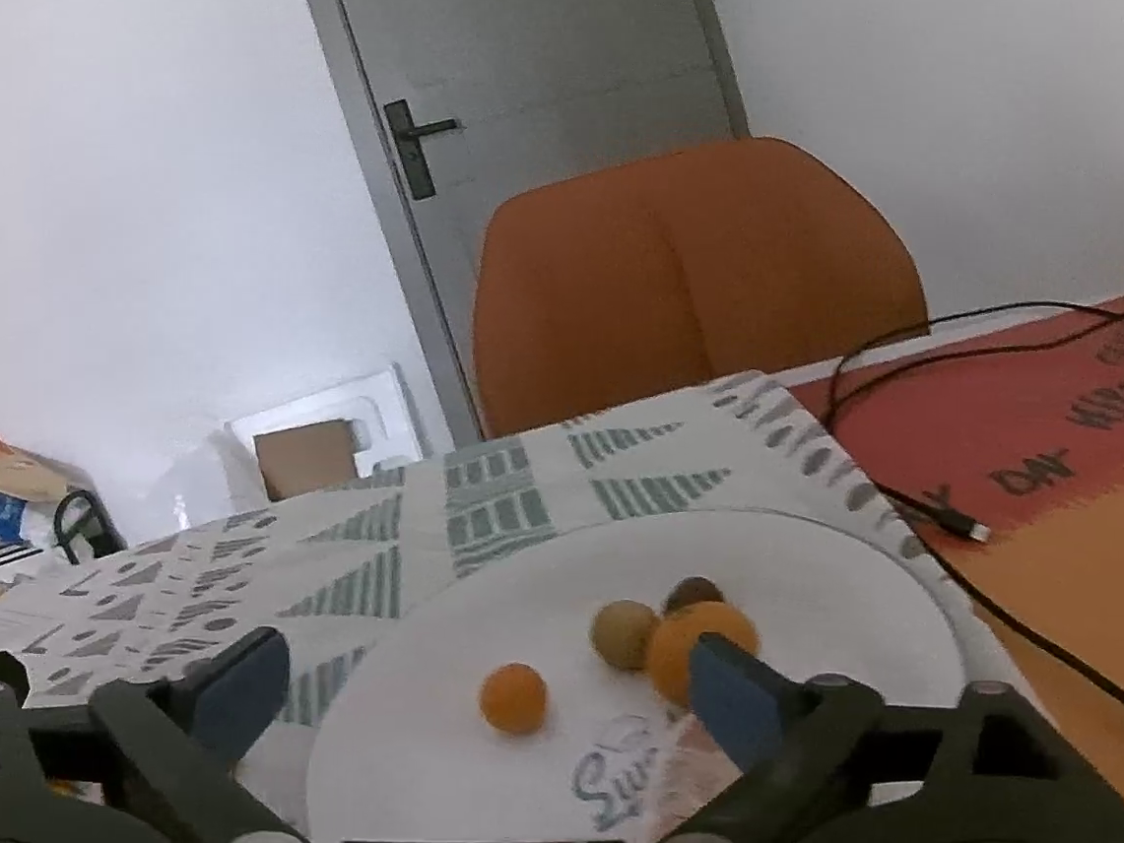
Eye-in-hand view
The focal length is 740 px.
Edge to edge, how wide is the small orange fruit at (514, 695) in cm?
About 2.4 cm.
